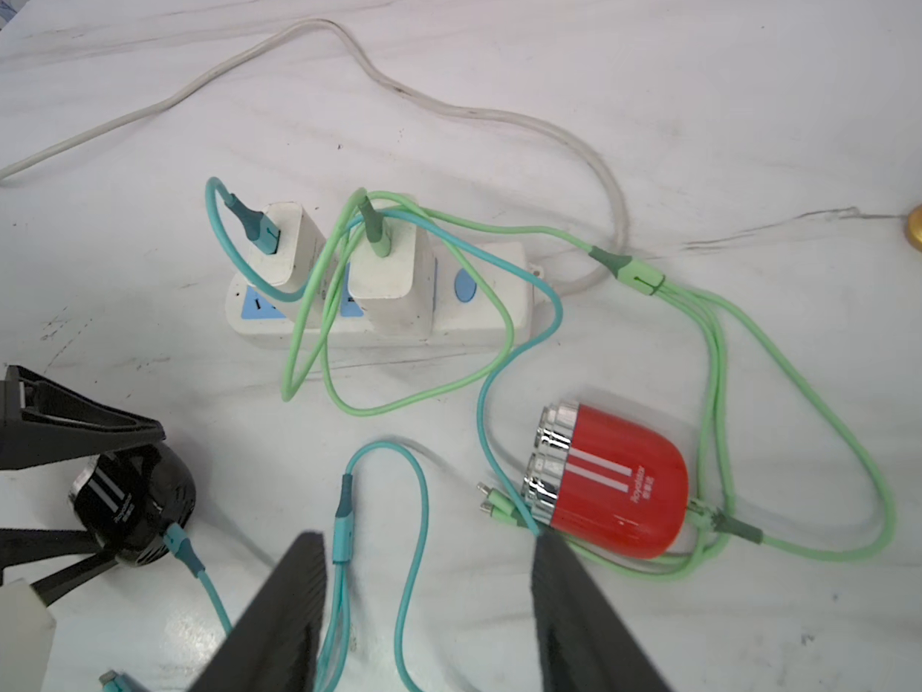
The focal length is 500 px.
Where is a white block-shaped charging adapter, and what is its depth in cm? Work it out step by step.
Position in the image: (283, 267)
Opposite edges: (264, 279), (305, 213)
Span in the image = √((305 − 264)² + (279 − 213)²) = 78 px
True span ≈ 3.7 cm
Depth = focal length × true span / span in the image = 500 × 3.7 / 78 = 23.7 cm
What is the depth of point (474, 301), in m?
0.279
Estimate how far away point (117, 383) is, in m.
0.344
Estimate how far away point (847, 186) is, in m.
0.291
